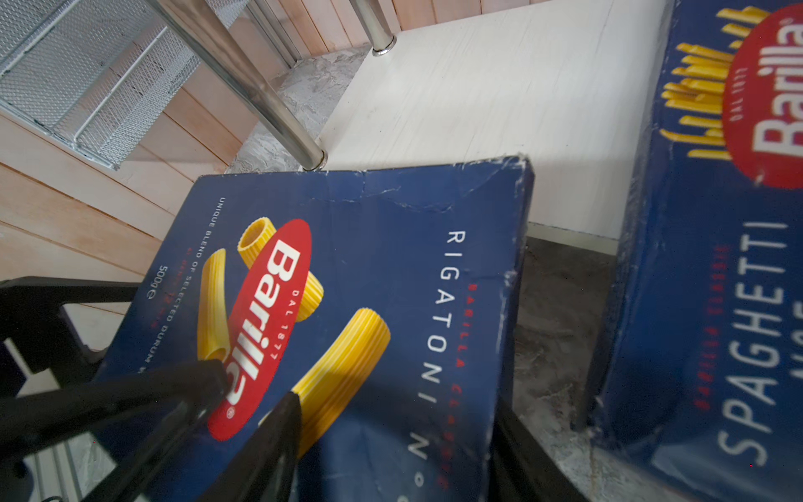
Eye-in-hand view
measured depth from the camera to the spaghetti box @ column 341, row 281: 10.9cm.
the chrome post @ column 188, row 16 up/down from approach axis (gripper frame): Up 13.0cm.
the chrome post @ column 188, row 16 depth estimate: 17.9cm.
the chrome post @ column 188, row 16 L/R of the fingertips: Left.
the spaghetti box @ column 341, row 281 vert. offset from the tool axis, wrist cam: Up 2.7cm.
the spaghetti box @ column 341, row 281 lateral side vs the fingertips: Left.
